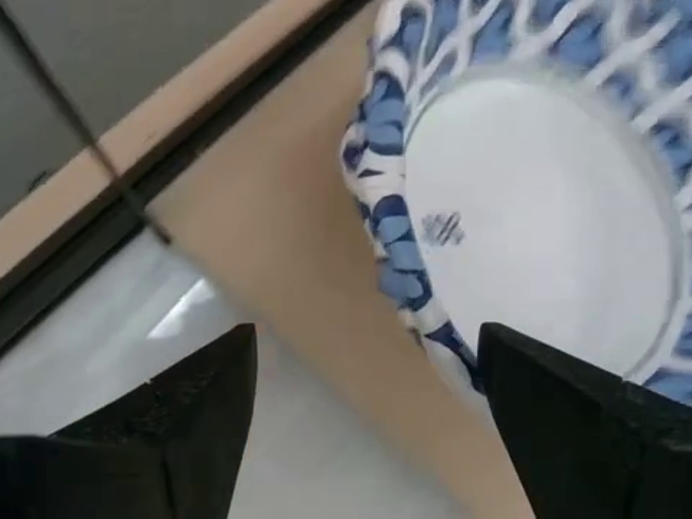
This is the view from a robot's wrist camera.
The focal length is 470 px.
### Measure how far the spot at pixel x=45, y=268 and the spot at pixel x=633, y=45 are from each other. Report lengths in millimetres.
256 millimetres

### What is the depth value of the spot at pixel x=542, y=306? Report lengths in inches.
7.2 inches

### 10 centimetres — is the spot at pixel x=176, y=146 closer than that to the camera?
no

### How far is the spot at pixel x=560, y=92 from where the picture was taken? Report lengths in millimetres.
193 millimetres

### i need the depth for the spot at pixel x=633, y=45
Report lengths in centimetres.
18.0 centimetres

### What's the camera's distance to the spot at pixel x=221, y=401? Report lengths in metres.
0.078 metres

